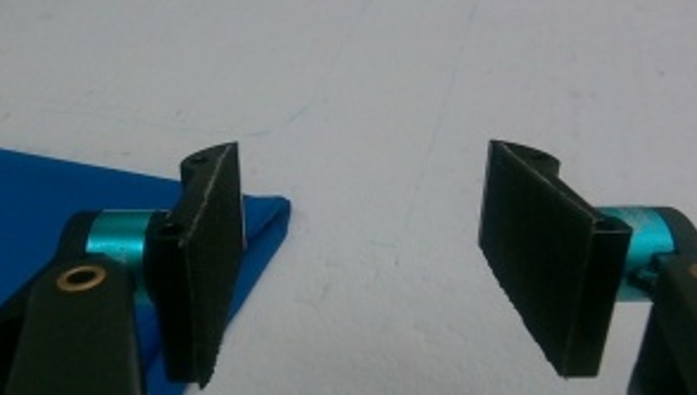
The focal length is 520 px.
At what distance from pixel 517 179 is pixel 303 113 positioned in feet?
0.647

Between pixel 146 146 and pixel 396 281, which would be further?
pixel 146 146

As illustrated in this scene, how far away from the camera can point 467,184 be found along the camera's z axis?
232 millimetres

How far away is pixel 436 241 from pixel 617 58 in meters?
0.156

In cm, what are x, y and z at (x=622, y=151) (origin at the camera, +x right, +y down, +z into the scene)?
(11.9, -2.0, 23.4)

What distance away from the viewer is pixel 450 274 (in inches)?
7.91

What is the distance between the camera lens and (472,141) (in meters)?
0.249

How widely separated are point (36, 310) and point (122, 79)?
0.304 metres

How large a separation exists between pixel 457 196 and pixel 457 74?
0.091 metres

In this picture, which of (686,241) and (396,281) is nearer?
(686,241)

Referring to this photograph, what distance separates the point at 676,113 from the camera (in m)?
0.246

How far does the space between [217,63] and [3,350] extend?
28.4 cm

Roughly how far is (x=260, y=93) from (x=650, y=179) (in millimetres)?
199

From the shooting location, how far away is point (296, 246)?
22.0 centimetres

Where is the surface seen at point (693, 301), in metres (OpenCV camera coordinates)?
(0.043, 0.013, 0.068)

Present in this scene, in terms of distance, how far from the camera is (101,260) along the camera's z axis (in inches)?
2.78

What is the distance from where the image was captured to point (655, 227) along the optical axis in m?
0.083

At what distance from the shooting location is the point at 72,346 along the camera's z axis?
5.6 cm

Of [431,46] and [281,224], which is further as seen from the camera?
[431,46]

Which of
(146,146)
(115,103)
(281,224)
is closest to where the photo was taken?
(281,224)

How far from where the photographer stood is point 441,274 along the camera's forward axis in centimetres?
20.2

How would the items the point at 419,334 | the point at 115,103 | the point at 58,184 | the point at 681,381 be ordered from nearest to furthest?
1. the point at 681,381
2. the point at 419,334
3. the point at 58,184
4. the point at 115,103

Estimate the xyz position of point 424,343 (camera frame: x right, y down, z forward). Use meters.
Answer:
(0.026, 0.051, 0.183)
